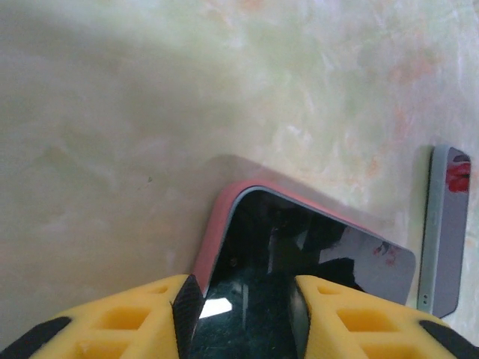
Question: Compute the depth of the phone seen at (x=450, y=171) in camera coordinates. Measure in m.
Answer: 0.243

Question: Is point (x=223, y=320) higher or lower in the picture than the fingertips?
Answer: lower

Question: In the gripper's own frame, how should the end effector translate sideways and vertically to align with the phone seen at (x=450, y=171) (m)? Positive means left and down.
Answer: [-0.172, 0.040]

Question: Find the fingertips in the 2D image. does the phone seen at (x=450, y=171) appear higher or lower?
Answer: higher

